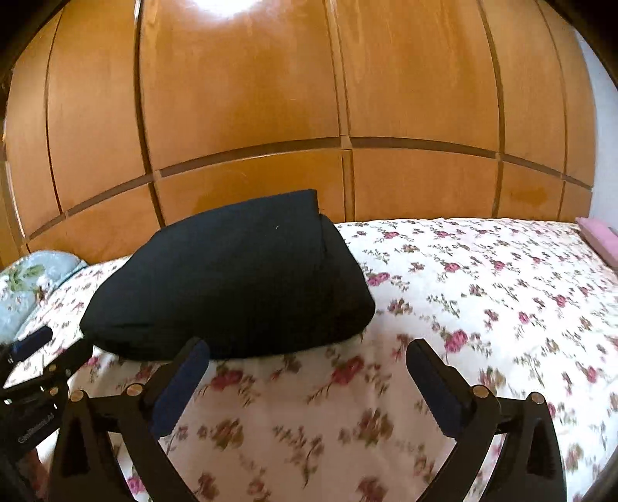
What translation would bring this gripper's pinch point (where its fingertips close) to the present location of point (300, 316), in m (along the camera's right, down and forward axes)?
(-0.007, 0.003, 0.053)

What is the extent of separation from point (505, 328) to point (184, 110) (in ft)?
1.819

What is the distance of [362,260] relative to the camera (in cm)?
29.2

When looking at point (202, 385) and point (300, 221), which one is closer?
point (202, 385)

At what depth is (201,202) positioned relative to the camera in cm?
40.1

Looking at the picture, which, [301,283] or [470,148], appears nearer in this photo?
[301,283]

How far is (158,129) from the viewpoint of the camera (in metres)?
0.318

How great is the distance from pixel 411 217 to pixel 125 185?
0.595 metres

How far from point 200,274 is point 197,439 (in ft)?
0.456

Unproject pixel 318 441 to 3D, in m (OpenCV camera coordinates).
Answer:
(0.006, 0.112, 0.121)

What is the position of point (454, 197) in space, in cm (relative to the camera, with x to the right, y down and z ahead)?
(30.4, -14.4, 40.8)

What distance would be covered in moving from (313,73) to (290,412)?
1.462ft

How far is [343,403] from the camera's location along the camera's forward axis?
14.3cm

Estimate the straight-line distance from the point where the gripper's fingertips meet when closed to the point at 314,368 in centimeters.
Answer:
6.0

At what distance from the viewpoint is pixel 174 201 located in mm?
394

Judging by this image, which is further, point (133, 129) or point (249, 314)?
point (133, 129)

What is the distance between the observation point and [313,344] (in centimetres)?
18.7

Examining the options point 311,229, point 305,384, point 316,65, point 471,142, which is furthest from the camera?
point 471,142

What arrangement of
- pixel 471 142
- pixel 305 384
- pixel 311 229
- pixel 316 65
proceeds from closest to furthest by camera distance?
1. pixel 305 384
2. pixel 311 229
3. pixel 316 65
4. pixel 471 142

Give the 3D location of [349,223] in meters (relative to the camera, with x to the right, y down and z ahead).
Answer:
(0.077, -0.081, 0.432)

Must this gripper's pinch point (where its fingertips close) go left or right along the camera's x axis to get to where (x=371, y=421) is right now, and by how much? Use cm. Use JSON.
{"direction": "right", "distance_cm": 4.1}

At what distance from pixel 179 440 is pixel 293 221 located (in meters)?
0.226

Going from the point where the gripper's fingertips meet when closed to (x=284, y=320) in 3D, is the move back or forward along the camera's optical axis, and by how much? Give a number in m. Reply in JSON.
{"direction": "forward", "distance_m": 0.053}

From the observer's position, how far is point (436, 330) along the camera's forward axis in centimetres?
18.6

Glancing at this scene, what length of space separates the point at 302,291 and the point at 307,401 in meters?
0.085

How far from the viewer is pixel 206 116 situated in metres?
0.320

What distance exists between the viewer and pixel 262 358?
0.183 metres
